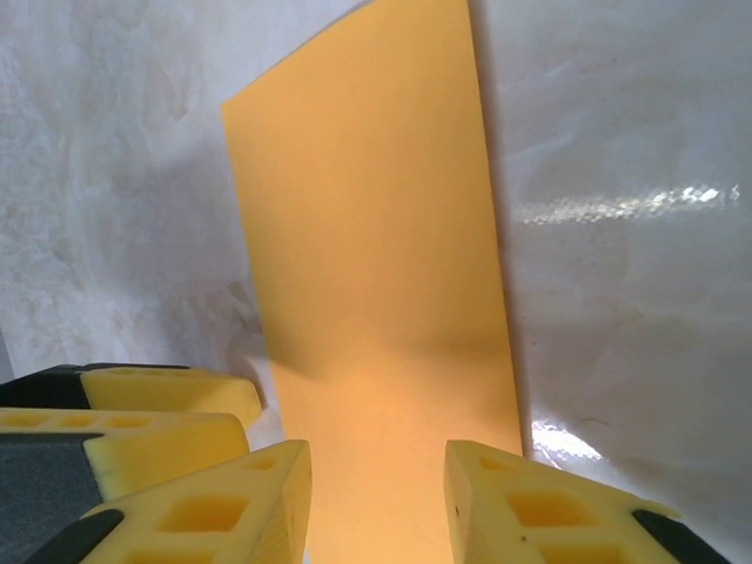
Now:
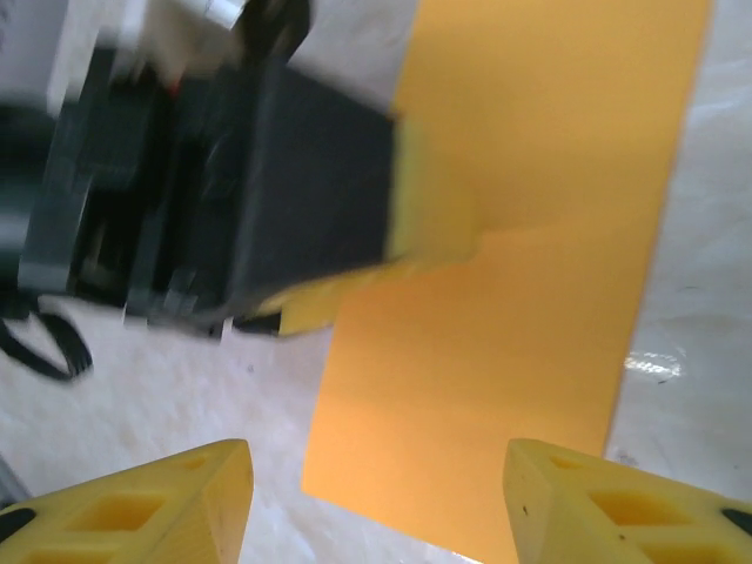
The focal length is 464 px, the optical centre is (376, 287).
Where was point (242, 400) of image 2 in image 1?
hidden
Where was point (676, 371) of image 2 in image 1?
hidden
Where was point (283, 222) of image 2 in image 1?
out of view
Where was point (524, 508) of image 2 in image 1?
on the gripper
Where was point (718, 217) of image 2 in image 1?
[605, 316]
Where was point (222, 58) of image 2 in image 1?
out of view
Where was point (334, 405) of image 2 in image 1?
hidden
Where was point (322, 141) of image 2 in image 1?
out of view
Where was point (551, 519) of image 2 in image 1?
on the gripper
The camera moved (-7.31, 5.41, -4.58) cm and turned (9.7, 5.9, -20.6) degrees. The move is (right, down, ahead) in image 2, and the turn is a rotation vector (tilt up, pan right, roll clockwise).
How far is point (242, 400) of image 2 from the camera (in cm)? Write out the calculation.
Match in image 1: hidden, so can't triangulate
Estimated depth ≈ 24.1 cm
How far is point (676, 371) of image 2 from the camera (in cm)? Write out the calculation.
Match in image 1: hidden, so can't triangulate
Estimated depth ≈ 13.5 cm
